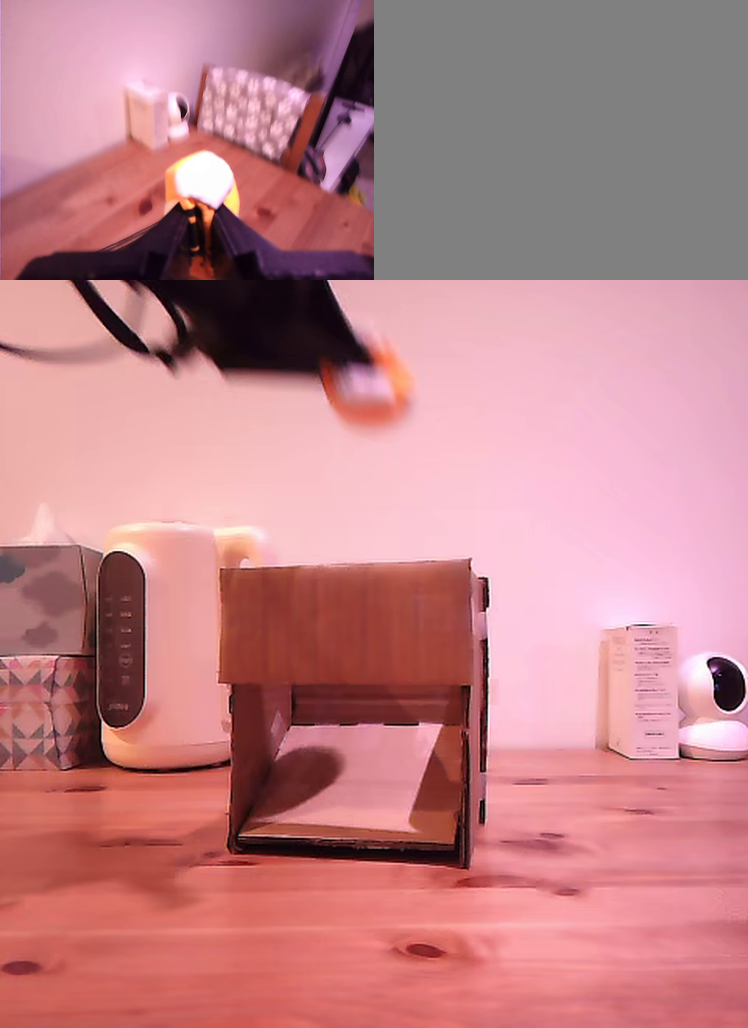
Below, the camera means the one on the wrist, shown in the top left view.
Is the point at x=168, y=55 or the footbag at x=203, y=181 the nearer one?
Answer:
The footbag at x=203, y=181
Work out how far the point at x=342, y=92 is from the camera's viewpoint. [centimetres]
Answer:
177.2 centimetres
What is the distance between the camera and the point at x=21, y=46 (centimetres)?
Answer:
42.1 centimetres
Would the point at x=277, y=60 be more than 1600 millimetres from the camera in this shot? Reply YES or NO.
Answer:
NO
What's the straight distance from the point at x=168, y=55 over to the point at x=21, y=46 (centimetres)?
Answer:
32.7 centimetres
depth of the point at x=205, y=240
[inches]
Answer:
4.1 inches
